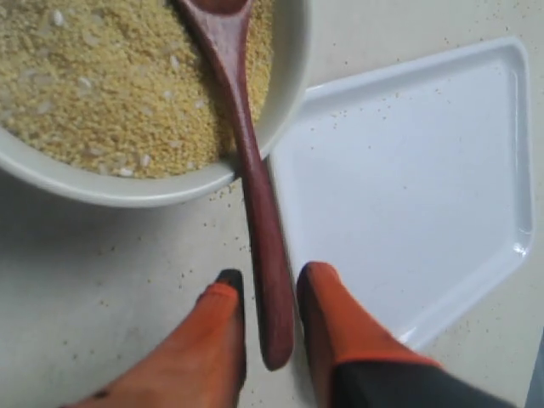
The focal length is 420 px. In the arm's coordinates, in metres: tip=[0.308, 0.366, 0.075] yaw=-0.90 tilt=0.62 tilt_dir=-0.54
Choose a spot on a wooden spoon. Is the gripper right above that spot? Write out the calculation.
Wooden spoon: at (218, 21)
Spot straight below the gripper: (276, 304)
Gap right in the picture ~ 0.001 m
Gap up in the picture ~ 0.085 m
Picture right, in the arm's axes = (cos(yaw), sin(yaw)) = (cos(-0.90), sin(-0.90)) = (0.622, -0.783)
Picture up, in the arm's axes = (-sin(yaw), cos(yaw)) = (0.783, 0.622)
Move = gap right * picture right + gap up * picture up = 0.001 * (0.622, -0.783) + 0.085 * (0.783, 0.622) = (0.067, 0.052) m
Goal = tip + move = (0.308, 0.366) + (0.067, 0.052) = (0.375, 0.418) m
Distance to move = sqrt(0.067**2 + 0.052**2) = 0.085 m
Lined up (within 0.02 m)? 0.085 >= 0.02, so no
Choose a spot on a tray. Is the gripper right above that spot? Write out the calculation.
Tray: at (401, 166)
Spot straight below the gripper: (276, 304)
Gap right in the picture ~ 0.164 m
Gap up in the picture ~ 0.026 m
Picture right, in the arm's axes = (cos(yaw), sin(yaw)) = (cos(-0.90), sin(-0.90)) = (0.622, -0.783)
Picture up, in the arm's axes = (-sin(yaw), cos(yaw)) = (0.783, 0.622)
Move = gap right * picture right + gap up * picture up = 0.164 * (0.622, -0.783) + 0.026 * (0.783, 0.622) = (0.122, -0.112) m
Goal = tip + move = (0.308, 0.366) + (0.122, -0.112) = (0.430, 0.254) m
Distance to move = sqrt(0.122**2 + (-0.112)**2) = 0.166 m
Lined up (within 0.02 m)? 0.166 >= 0.02, so no
